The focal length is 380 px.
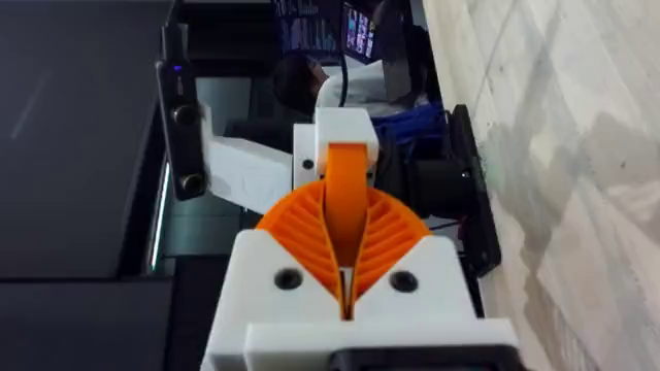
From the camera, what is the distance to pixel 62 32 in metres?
2.509

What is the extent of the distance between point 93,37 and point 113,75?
13.63 inches

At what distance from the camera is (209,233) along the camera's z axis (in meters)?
3.519

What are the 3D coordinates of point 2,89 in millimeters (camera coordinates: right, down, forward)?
(-2072, -569, 2353)

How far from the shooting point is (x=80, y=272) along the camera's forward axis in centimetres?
201.5

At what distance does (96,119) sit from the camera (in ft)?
7.593

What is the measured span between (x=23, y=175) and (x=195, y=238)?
1524mm

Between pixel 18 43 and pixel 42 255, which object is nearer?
pixel 42 255

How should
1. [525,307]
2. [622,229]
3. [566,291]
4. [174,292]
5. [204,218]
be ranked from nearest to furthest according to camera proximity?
[622,229] < [566,291] < [525,307] < [174,292] < [204,218]

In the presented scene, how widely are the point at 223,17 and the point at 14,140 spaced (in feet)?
4.741

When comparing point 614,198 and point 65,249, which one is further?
point 65,249

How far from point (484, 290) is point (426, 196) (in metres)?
0.130

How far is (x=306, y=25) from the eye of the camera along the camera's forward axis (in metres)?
2.072

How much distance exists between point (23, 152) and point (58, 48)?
73.7cm

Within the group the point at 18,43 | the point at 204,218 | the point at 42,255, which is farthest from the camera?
the point at 204,218

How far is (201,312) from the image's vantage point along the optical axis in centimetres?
167.1

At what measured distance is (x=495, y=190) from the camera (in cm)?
39.9

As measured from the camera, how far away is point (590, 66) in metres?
0.250

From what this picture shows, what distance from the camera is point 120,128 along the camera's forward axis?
230.3 centimetres

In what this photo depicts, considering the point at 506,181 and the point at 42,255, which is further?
the point at 42,255

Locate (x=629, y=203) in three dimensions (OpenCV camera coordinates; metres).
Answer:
(0.172, 0.014, 0.219)

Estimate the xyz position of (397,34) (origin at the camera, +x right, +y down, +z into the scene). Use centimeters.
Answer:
(15.9, -36.8, 95.0)

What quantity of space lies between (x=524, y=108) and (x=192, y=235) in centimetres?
354.5
